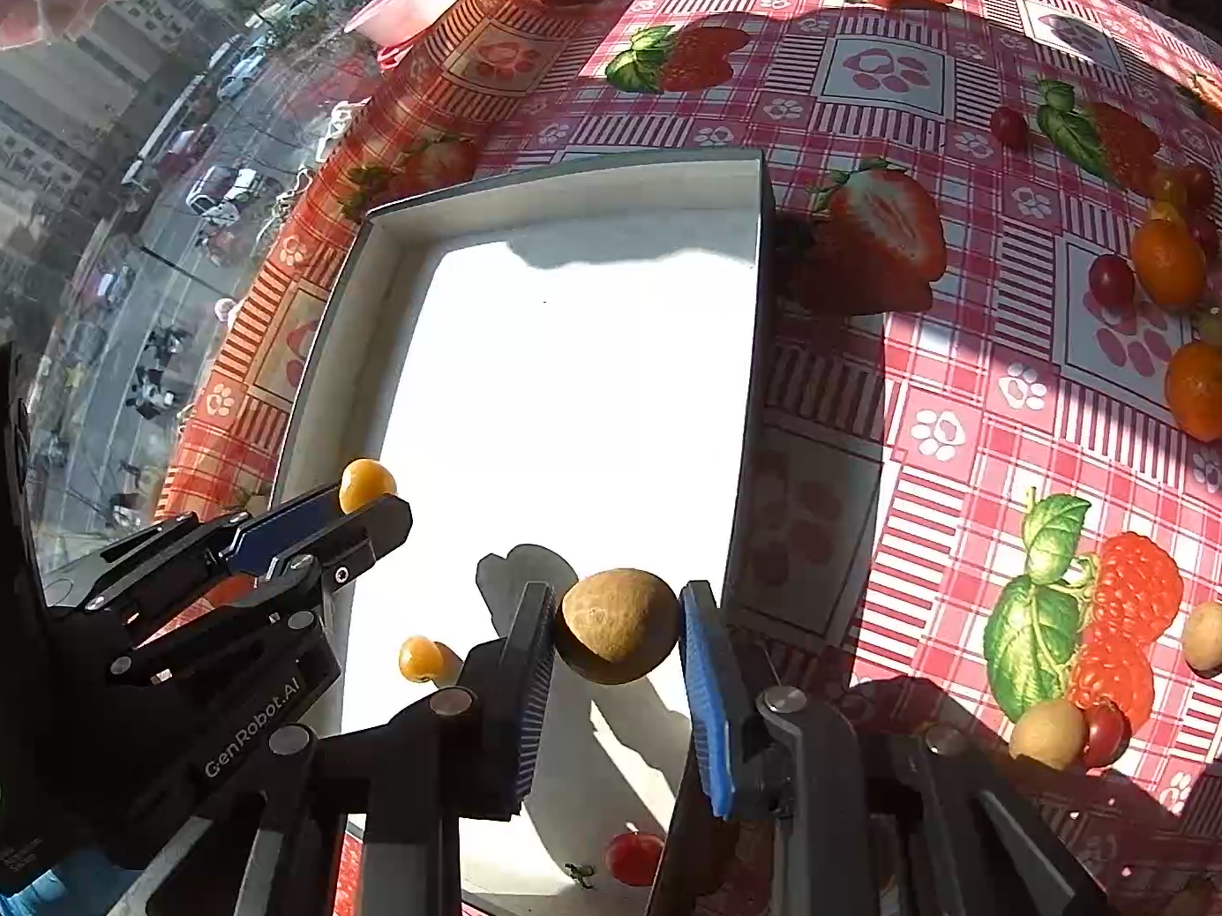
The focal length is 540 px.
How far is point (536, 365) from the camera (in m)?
0.22
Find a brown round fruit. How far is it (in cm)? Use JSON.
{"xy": [619, 622], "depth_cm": 11.1}
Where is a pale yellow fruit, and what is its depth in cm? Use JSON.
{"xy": [1046, 722], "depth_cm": 10.8}
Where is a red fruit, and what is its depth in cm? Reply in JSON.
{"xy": [634, 853], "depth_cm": 14.5}
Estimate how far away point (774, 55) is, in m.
0.23
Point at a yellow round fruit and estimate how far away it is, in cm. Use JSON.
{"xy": [364, 483], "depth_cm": 17.1}
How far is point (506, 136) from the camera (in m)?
0.29
